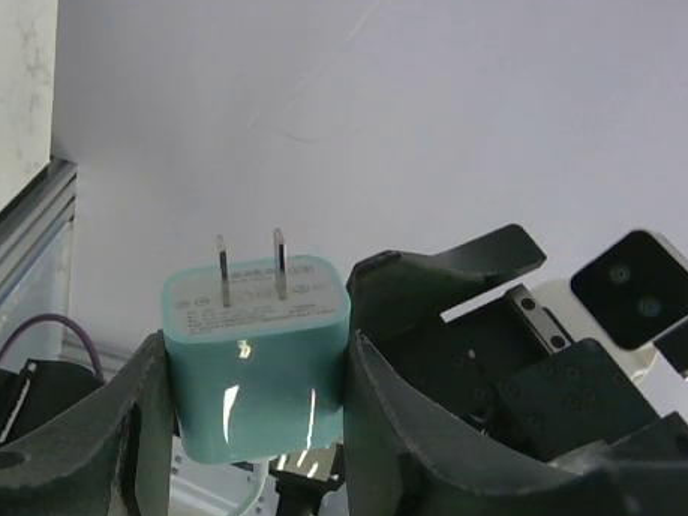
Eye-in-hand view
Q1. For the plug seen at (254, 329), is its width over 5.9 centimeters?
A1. no

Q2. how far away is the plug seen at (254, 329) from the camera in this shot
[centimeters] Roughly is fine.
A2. The depth is 13 centimeters.

